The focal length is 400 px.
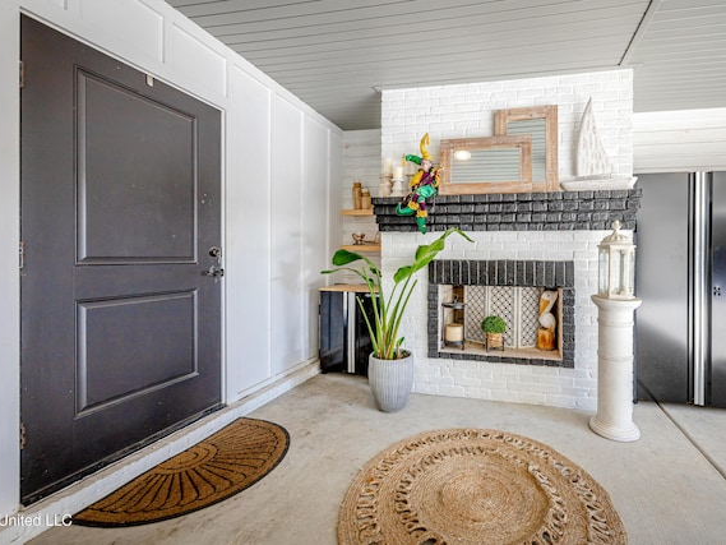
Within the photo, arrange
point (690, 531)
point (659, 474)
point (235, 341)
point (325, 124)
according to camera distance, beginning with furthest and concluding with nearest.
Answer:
point (325, 124) → point (235, 341) → point (659, 474) → point (690, 531)

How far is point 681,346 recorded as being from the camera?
281cm

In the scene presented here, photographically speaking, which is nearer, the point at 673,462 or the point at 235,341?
the point at 673,462

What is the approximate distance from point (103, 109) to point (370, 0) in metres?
1.38

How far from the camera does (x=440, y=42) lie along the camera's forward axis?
2403 millimetres

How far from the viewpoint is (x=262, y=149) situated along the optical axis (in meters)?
2.90

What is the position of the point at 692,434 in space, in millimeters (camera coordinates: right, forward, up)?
(1976, 2360, -971)

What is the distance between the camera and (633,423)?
8.03 ft

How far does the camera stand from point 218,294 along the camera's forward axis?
2.49 meters

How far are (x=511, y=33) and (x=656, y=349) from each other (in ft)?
7.80

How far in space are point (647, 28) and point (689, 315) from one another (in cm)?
191

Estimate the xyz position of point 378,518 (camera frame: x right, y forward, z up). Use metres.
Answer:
(0.06, 1.58, -0.98)

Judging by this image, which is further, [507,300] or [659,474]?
[507,300]

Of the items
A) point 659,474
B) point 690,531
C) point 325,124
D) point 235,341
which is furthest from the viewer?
point 325,124

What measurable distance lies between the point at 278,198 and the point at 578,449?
259 centimetres

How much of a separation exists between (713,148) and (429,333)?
3.03 metres

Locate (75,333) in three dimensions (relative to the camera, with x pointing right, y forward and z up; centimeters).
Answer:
(-121, 169, -26)

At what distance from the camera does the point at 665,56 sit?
8.17 feet

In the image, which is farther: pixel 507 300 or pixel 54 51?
pixel 507 300

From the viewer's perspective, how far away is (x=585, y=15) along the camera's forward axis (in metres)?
2.09

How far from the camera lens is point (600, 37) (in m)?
2.29

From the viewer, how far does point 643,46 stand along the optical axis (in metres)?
2.38

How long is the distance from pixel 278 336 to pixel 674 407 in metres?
2.95
